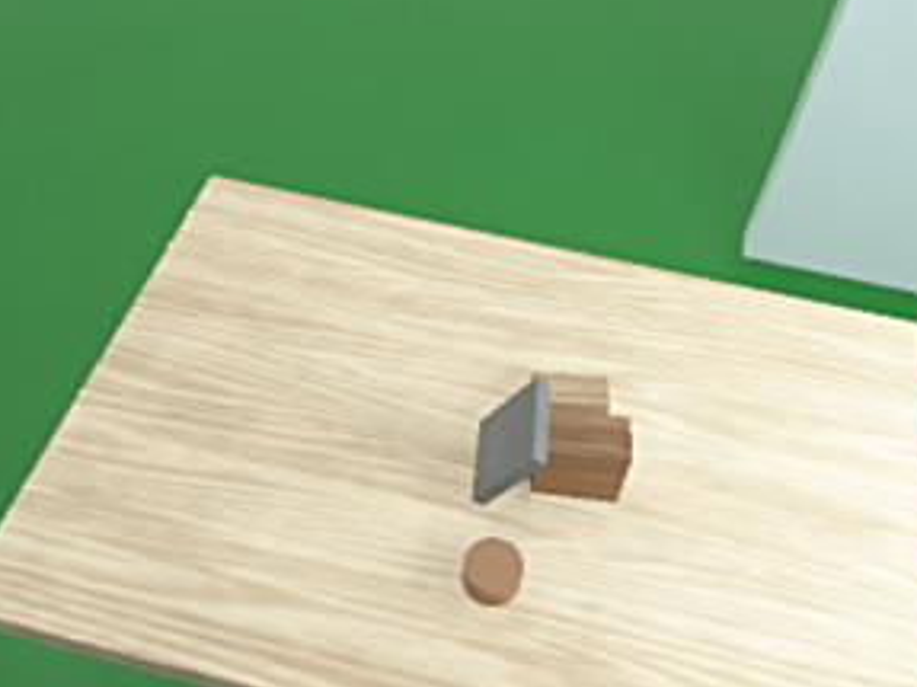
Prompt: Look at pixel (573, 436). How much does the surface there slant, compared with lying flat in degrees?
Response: 1

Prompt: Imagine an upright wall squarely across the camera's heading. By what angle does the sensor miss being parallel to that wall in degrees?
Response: 51

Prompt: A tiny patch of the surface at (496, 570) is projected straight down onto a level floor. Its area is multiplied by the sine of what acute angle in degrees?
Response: 89

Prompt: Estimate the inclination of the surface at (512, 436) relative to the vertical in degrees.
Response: 29

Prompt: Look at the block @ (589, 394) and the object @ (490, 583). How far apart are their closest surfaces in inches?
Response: 6.0

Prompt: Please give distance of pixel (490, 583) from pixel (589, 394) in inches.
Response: 8.6

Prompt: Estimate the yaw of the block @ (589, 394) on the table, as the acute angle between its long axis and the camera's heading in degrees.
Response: 88

